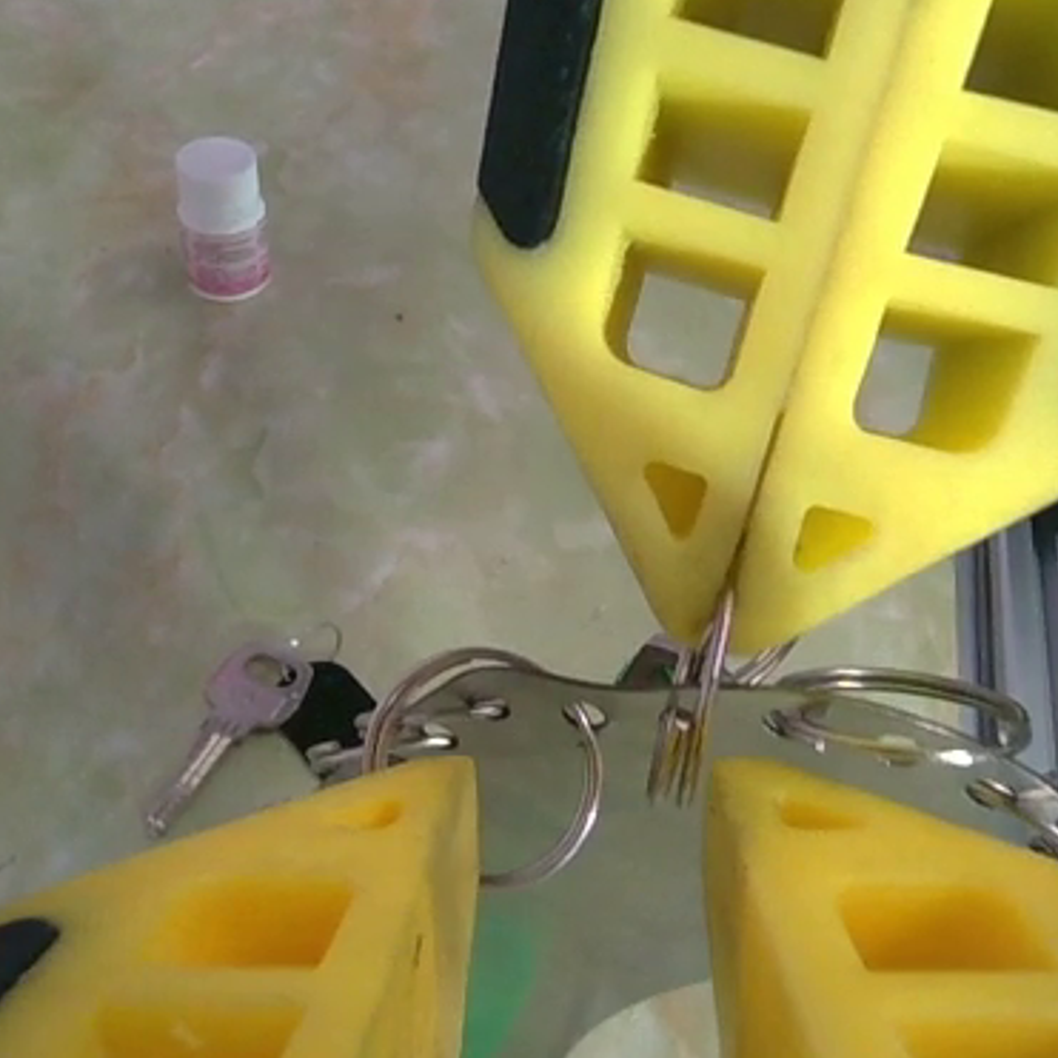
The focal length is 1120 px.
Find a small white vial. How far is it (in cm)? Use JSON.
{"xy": [218, 169], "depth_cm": 36.2}
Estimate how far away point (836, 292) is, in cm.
7.8
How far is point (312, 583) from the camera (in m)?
0.31
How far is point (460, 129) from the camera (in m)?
0.49
